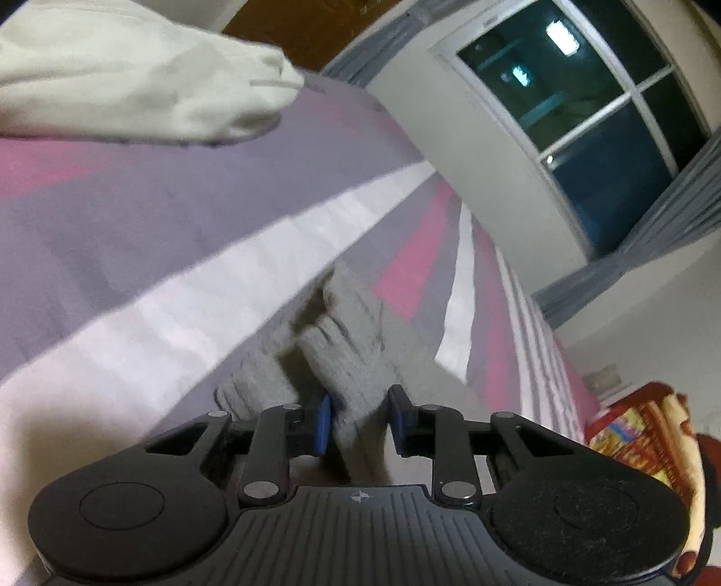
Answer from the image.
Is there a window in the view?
Yes, there is a window in the background.
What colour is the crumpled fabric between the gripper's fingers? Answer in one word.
Grey
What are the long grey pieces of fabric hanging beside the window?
Curtains
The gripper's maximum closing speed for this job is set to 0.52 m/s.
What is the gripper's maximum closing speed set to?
0.52 m/s
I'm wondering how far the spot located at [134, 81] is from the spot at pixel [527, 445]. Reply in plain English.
Straight-line distance, the spot at pixel [527, 445] to the spot located at [134, 81]: 311 millimetres.
